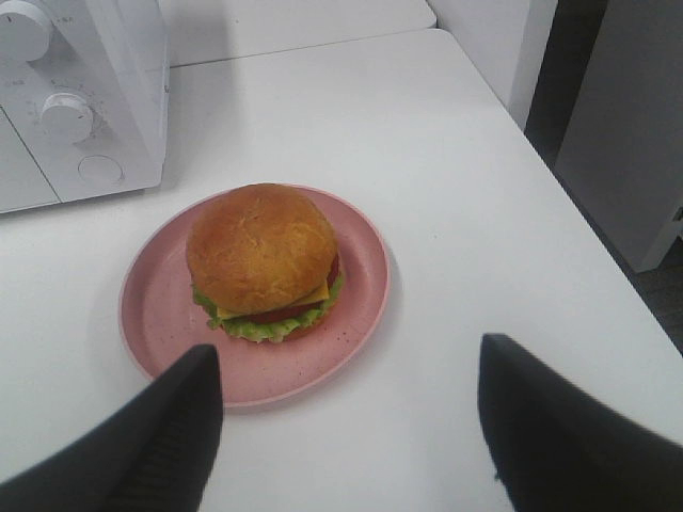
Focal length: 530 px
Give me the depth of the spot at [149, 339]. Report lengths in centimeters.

38.9 centimeters.

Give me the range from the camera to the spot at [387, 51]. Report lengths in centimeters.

67.7 centimeters.

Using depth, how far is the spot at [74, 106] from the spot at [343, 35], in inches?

15.7 inches.

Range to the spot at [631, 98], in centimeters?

112.6 centimeters.

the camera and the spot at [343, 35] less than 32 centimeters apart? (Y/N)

N.

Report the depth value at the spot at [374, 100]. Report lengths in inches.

24.0 inches.

